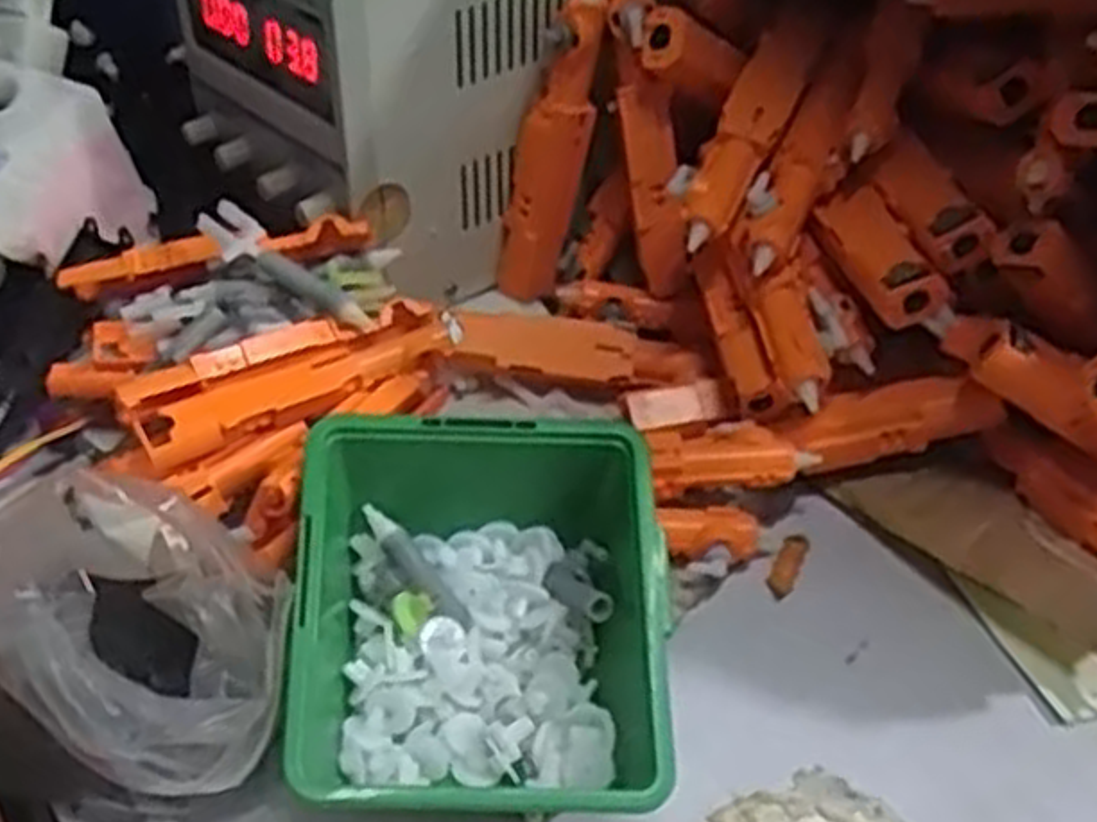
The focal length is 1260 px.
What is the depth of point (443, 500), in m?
0.365
